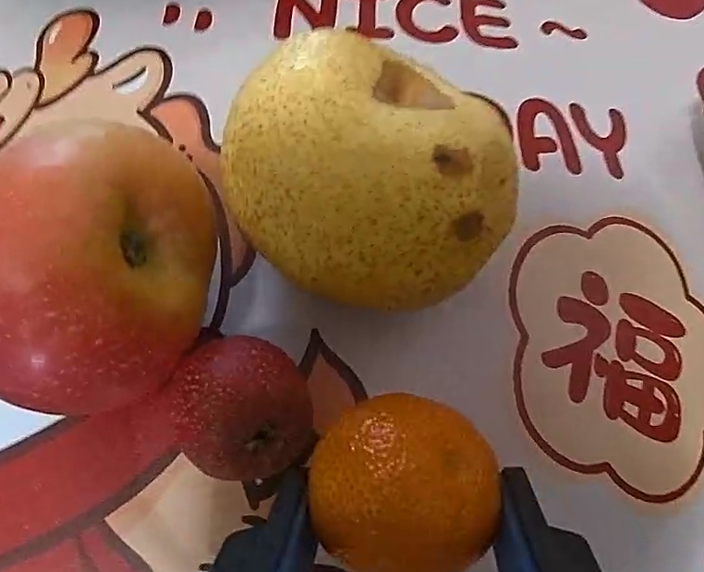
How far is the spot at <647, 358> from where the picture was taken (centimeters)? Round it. 16 centimeters
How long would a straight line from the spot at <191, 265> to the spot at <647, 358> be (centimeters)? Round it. 13 centimeters
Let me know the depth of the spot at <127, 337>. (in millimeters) 104 millimeters
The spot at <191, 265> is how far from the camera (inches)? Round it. 5 inches
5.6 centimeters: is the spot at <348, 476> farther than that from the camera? yes
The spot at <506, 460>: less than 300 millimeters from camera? yes
